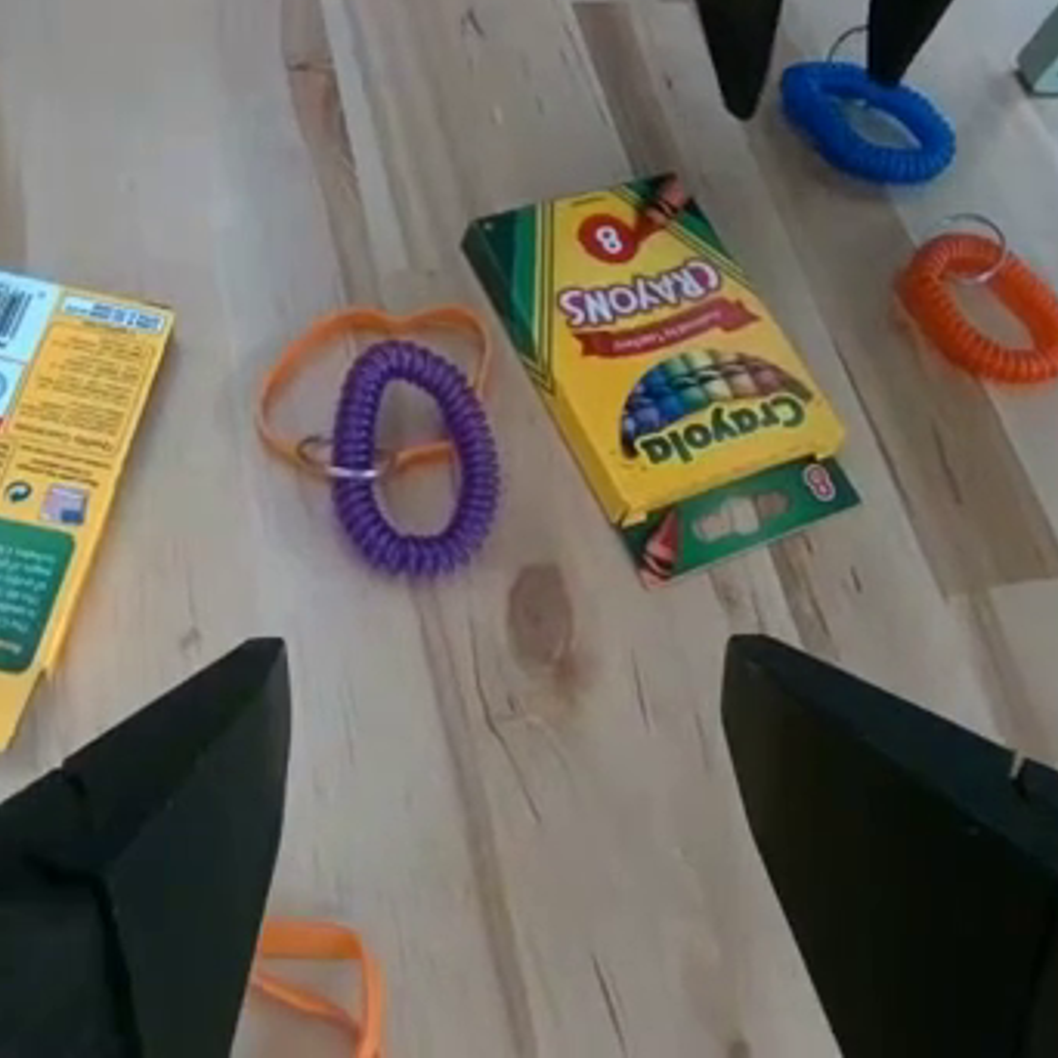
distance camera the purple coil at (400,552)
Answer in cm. Roughly 24cm
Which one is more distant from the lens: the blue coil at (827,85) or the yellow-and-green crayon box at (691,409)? The blue coil
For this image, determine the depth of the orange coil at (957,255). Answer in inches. Roughly 12in
